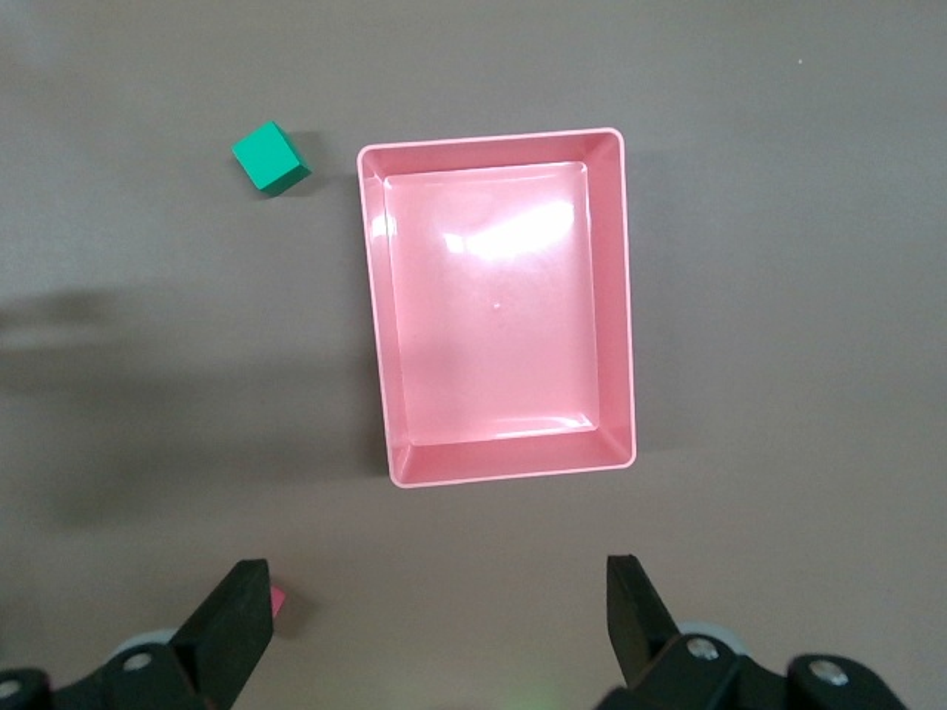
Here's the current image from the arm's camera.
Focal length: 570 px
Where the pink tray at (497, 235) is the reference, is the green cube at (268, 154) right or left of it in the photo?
left
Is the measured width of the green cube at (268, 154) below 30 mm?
nope
